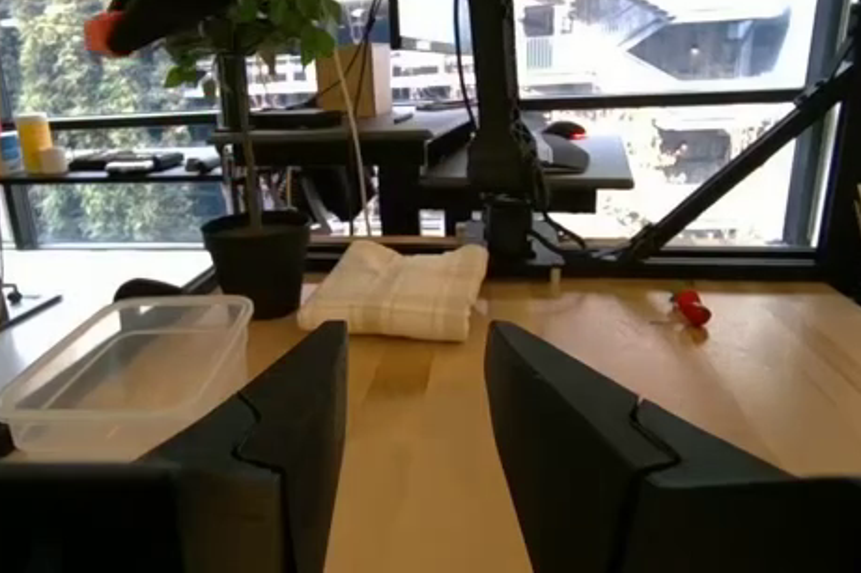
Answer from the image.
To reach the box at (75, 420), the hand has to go left.
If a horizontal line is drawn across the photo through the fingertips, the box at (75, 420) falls below it.
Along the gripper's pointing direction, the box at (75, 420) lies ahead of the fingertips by 189 mm.
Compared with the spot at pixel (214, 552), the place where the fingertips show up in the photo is higher.
